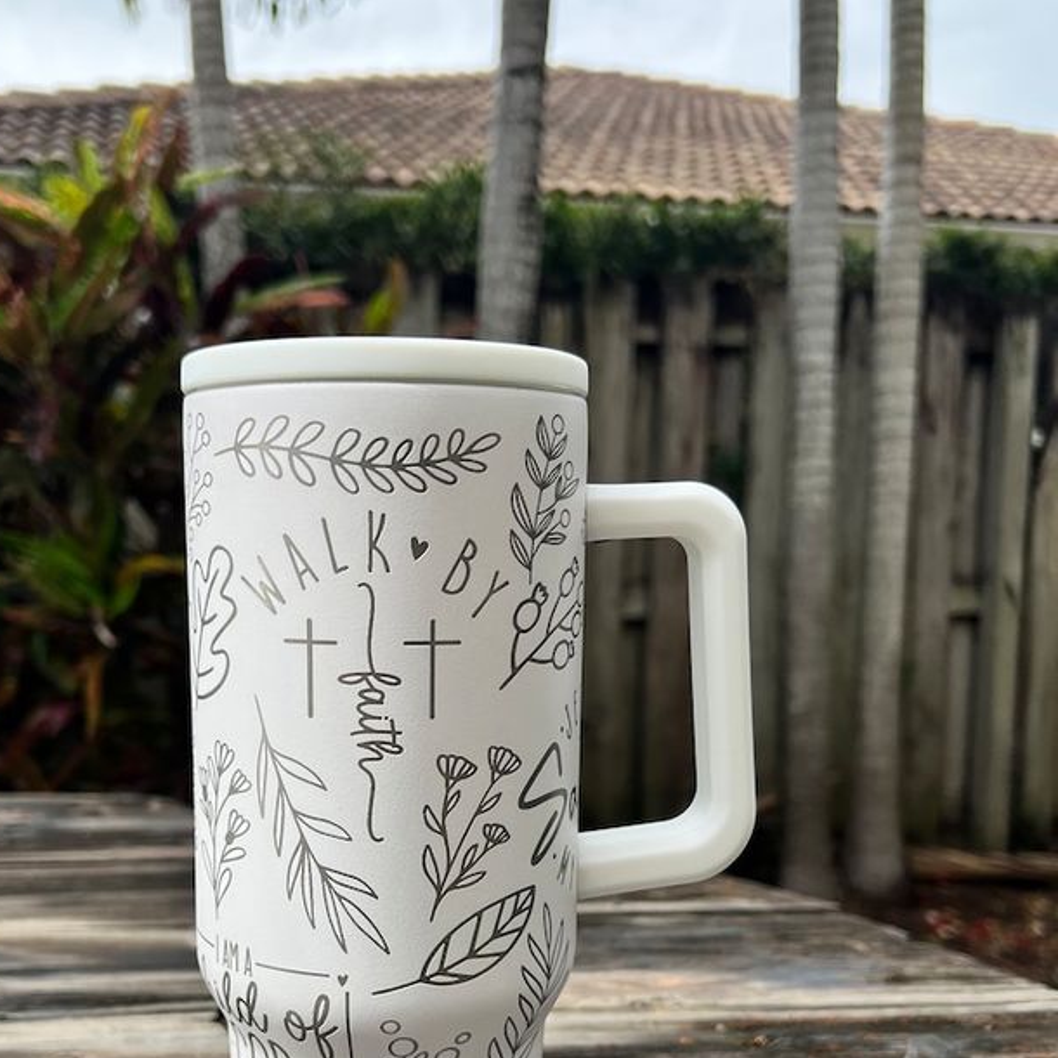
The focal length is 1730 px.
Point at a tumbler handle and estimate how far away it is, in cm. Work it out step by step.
Pixel: (710, 682)
Endpoints: (682, 880), (696, 481)
Size in the image = √((696 - 682)² + (880 - 481)²) = 399 px
Actual size ≈ 11.1 cm
Depth = focal length · actual size / size in the image = 1730 · 11.1 / 399 = 48.1 cm
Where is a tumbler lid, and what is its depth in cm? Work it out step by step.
Pixel: (385, 363)
Endpoints: (184, 359), (587, 366)
Size in the image = √((587 - 184)² + (366 - 359)²) = 403 px
Actual size ≈ 9.7 cm
Depth = focal length · actual size / size in the image = 1730 · 9.7 / 403 = 41.6 cm
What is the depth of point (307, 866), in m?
0.429
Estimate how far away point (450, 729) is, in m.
0.424
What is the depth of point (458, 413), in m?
0.416
